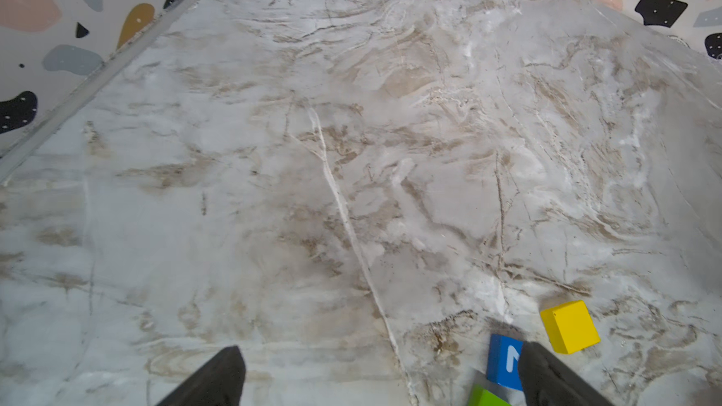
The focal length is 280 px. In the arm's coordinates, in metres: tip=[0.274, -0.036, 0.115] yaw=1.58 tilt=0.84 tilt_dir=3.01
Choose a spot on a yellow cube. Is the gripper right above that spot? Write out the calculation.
Yellow cube: pixel (568, 323)
Where the gripper would land: (356, 342)
Gap right in the picture ≈ 0.160 m
Gap up in the picture ≈ 0.011 m
Picture right, in the arm's axes = (cos(yaw), sin(yaw)) = (cos(1.58), sin(1.58)) = (-0.009, 1.000)
Picture up, in the arm's axes = (-sin(yaw), cos(yaw)) = (-1.000, -0.009)
Move = gap right * picture right + gap up * picture up = 0.160 * (-0.009, 1.000) + 0.011 * (-1.000, -0.009) = (-0.012, 0.160) m
Goal = tip + move = (0.274, -0.036) + (-0.012, 0.160) = (0.262, 0.124) m
Distance to move = sqrt((-0.012)^2 + 0.160^2) = 0.160 m
Lined up (within 0.02 m)? 0.160 >= 0.02, so no
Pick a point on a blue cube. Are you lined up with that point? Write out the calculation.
Blue cube: pixel (505, 347)
Where the gripper would land: (356, 342)
Gap right in the picture ≈ 0.106 m
Gap up in the picture ≈ -0.004 m
Picture right, in the arm's axes = (cos(yaw), sin(yaw)) = (cos(1.58), sin(1.58)) = (-0.009, 1.000)
Picture up, in the arm's axes = (-sin(yaw), cos(yaw)) = (-1.000, -0.009)
Move = gap right * picture right + gap up * picture up = 0.106 * (-0.009, 1.000) + (-0.004) * (-1.000, -0.009) = (0.003, 0.106) m
Goal = tip + move = (0.274, -0.036) + (0.003, 0.106) = (0.277, 0.070) m
Distance to move = sqrt(0.003^2 + 0.106^2) = 0.106 m
Lined up (within 0.02 m)? 0.106 >= 0.02, so no
